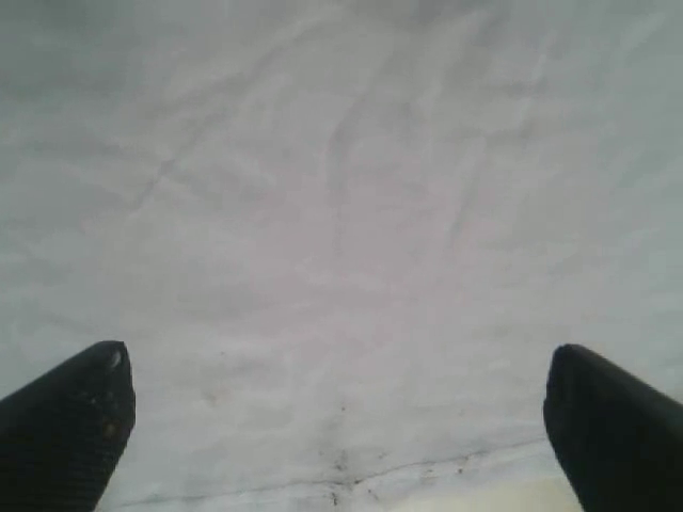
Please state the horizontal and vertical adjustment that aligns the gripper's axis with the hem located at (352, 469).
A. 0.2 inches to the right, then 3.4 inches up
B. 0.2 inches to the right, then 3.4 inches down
B
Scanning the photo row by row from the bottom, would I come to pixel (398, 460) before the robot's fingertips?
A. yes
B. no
A
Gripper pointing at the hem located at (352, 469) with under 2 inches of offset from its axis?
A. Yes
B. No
B
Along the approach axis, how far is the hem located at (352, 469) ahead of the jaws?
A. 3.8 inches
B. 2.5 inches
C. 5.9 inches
B
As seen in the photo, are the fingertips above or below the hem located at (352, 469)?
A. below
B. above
B
